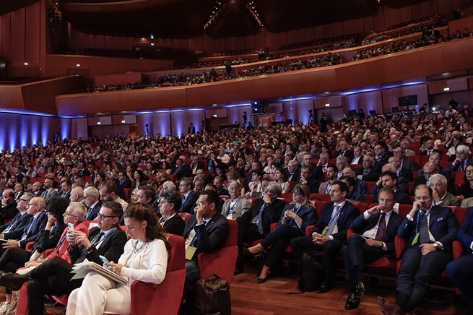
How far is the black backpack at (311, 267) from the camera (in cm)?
296.7
